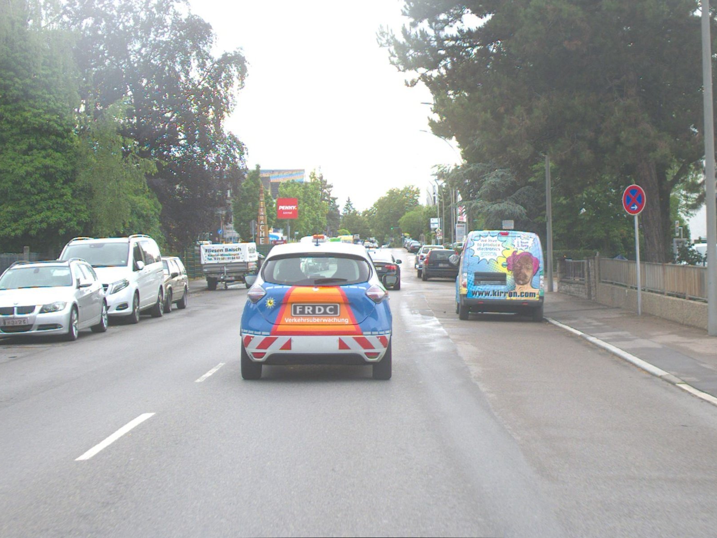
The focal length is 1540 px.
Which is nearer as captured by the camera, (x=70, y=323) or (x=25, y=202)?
(x=70, y=323)

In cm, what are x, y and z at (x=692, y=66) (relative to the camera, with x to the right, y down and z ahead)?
(838, -505, 3854)

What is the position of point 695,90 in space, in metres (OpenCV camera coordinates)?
(7.65, -4.03, 34.87)

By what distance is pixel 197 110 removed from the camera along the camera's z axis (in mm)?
65692

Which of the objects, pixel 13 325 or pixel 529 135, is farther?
pixel 529 135

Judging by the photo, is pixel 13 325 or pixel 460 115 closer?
pixel 13 325

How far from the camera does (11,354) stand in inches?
891

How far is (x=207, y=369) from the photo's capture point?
18.9 m

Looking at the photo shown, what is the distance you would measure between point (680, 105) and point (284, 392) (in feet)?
69.5

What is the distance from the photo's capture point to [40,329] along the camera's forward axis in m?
26.2

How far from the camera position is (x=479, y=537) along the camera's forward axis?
316 inches

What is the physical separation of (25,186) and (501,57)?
14081mm

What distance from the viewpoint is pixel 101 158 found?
142ft

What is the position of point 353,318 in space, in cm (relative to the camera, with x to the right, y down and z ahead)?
(-5, 52, 1640)

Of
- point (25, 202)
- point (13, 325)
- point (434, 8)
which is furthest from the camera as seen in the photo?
point (25, 202)

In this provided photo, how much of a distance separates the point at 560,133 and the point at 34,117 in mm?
14412

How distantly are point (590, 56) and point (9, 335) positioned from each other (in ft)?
48.3

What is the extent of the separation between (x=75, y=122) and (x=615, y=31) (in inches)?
663

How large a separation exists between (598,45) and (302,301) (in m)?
18.5

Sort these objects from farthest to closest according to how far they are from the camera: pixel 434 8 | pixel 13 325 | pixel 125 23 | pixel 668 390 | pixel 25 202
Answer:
pixel 125 23 > pixel 25 202 > pixel 434 8 > pixel 13 325 > pixel 668 390

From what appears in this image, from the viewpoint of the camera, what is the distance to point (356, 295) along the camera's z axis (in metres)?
16.4

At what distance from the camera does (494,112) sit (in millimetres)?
33868

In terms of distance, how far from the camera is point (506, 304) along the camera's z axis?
32576 mm
